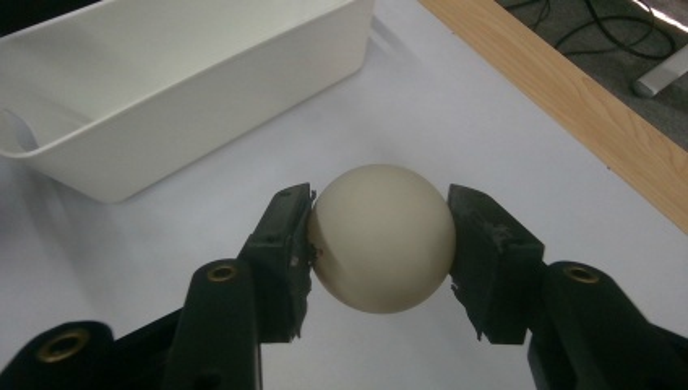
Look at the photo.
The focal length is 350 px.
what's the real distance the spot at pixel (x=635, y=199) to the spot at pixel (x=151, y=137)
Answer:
39.4 cm
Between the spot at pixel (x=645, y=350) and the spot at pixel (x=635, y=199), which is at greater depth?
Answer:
The spot at pixel (x=635, y=199)
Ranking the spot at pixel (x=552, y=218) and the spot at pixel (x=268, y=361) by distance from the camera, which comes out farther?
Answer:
The spot at pixel (x=552, y=218)
